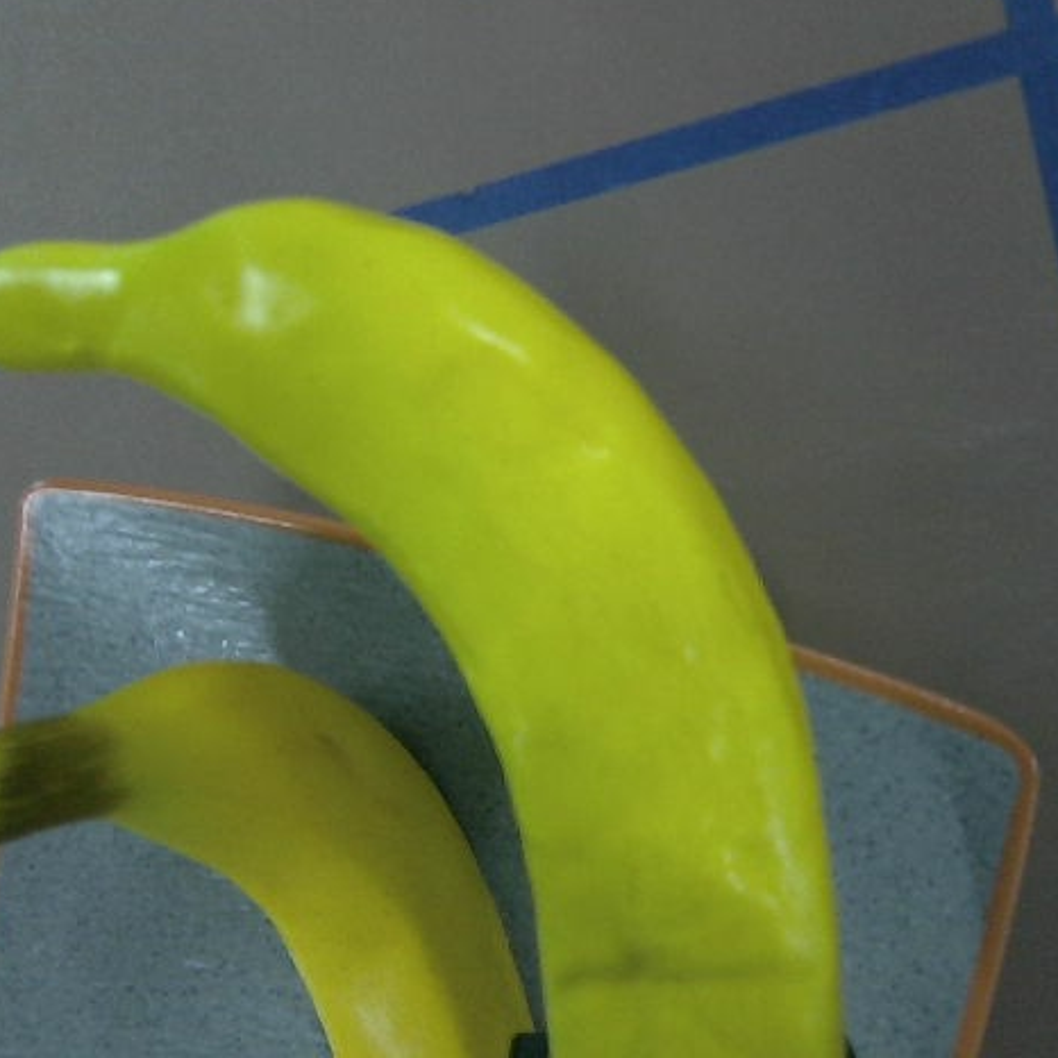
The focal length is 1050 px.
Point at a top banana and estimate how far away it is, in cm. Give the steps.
Pixel: (380, 359)
Opposite edges: (182, 229), (841, 1010)
Apparent size = √((841 - 182)² + (1010 - 229)²) = 1022 px
Real size ≈ 12.2 cm
Distance = focal length × real size / apparent size = 1050 × 12.2 / 1022 = 12.5 cm
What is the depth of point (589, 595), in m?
0.115
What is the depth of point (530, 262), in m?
0.259
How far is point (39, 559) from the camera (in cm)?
22.3
